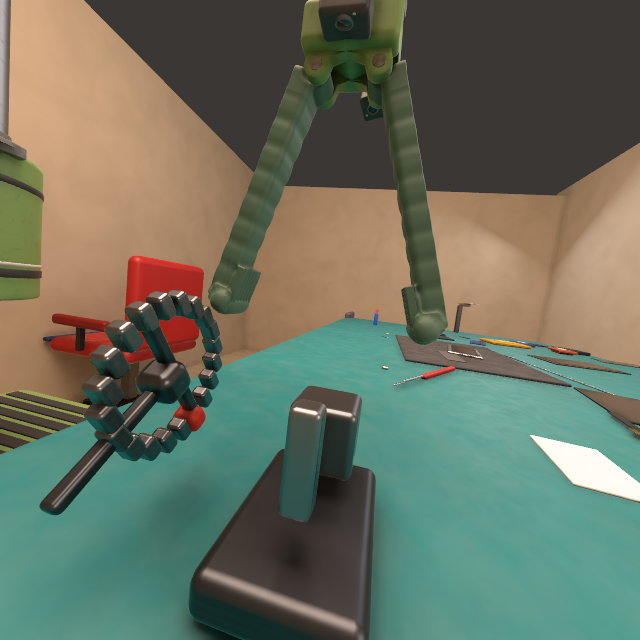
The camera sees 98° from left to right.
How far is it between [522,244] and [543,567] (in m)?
3.914

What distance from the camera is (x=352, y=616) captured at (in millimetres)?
125

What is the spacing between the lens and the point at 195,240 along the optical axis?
2809 mm

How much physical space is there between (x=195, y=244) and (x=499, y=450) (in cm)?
302.3

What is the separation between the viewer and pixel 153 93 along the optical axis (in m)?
2.130

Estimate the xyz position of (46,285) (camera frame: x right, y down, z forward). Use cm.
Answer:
(-159.4, -20.1, 162.3)

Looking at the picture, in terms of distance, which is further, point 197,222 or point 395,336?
point 197,222

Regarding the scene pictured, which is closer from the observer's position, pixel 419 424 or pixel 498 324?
pixel 419 424

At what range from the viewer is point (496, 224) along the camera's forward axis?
329.6 cm

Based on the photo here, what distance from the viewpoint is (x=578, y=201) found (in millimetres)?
2919

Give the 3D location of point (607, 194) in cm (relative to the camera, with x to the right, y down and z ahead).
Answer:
(261.2, -114.0, 253.0)

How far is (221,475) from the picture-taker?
249mm

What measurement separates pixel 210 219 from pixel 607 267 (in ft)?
12.361

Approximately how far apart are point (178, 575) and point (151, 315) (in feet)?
0.497

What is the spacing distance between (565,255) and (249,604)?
402.6 cm

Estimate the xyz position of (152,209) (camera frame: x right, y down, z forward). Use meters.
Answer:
(-1.361, -0.898, 2.262)

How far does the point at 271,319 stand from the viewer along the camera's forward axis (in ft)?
13.085

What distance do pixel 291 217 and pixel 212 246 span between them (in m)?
1.244

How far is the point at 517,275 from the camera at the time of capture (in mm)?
3280

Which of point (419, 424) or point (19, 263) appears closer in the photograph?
point (419, 424)

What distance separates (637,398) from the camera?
73.0 centimetres

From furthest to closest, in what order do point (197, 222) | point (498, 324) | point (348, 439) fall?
point (498, 324) → point (197, 222) → point (348, 439)

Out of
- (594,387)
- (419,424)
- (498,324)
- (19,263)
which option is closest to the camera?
(419,424)
